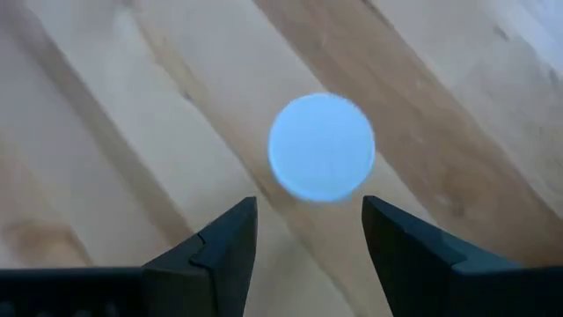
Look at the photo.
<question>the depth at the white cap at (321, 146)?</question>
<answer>The depth is 2.8 inches.</answer>
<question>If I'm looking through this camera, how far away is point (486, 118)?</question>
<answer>That's 5.0 inches.</answer>
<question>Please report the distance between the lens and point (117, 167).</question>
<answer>That's 5.2 inches.</answer>
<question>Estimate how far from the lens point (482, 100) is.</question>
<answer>The camera is 5.1 inches from point (482, 100).</answer>
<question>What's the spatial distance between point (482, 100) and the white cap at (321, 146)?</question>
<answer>roughly 4.0 inches</answer>
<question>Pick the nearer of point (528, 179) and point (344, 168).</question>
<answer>The nearer one is point (344, 168).</answer>
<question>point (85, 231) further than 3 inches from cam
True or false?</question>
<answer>True</answer>
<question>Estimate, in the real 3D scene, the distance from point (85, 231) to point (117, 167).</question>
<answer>Straight line: 1.3 inches.</answer>
